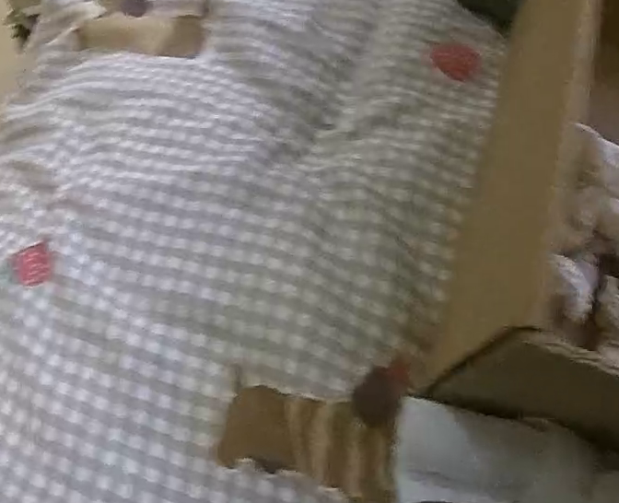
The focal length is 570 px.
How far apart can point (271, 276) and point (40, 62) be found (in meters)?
0.196

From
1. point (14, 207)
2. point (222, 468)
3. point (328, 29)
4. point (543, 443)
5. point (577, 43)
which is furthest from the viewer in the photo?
point (328, 29)

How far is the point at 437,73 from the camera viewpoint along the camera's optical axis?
0.761 ft

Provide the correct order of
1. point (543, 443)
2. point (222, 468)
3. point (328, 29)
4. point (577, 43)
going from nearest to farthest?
1. point (577, 43)
2. point (543, 443)
3. point (222, 468)
4. point (328, 29)

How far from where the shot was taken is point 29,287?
7.65 inches

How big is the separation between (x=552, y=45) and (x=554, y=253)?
0.067m

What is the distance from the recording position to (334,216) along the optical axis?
0.200m

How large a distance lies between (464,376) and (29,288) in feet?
0.521

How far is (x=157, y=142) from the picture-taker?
0.223 meters

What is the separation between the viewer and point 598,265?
0.576ft

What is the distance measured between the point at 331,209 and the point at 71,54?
0.559 feet

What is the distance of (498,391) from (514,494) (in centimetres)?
3.9

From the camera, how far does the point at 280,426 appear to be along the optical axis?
0.163 metres

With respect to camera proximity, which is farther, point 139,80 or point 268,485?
point 139,80

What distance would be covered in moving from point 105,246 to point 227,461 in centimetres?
9.1

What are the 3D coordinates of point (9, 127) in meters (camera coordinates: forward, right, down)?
(0.261, -0.154, -0.073)

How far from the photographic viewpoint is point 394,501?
144 millimetres

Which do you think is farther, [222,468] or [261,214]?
[261,214]

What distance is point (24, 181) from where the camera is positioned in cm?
23.0

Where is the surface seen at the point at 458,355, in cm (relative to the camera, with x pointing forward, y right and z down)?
(11.9, 3.2, 2.2)

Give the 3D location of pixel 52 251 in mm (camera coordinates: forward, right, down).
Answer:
(201, -97, -5)

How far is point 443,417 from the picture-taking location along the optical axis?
14.5cm

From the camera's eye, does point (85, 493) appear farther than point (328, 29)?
No
